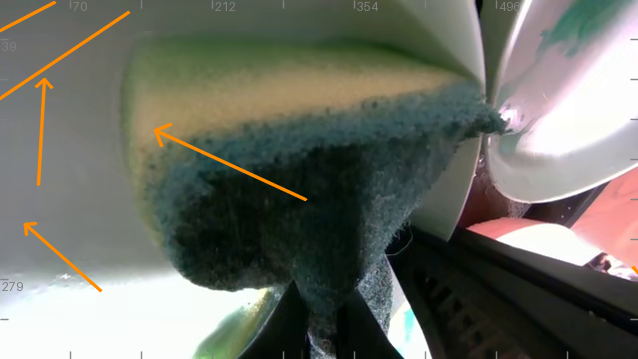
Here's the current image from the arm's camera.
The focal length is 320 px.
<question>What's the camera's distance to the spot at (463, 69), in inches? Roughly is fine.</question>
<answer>The spot at (463, 69) sits 3 inches from the camera.</answer>
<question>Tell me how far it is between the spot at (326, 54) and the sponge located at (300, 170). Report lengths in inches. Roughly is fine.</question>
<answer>As the crow flies, the spot at (326, 54) to the sponge located at (300, 170) is 1 inch.</answer>
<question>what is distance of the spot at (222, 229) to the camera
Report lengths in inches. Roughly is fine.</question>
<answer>The depth of the spot at (222, 229) is 3 inches.</answer>
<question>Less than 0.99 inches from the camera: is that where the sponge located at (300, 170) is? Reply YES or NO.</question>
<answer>NO.</answer>
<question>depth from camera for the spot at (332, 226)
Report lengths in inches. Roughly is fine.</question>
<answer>The spot at (332, 226) is at a depth of 3 inches.</answer>
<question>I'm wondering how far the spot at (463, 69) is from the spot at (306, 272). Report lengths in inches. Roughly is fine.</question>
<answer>Going straight from the spot at (306, 272) to the spot at (463, 69) covers 2 inches.</answer>
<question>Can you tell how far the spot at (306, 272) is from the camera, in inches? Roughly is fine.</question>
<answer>The distance from the camera to the spot at (306, 272) comes out to 3 inches.</answer>
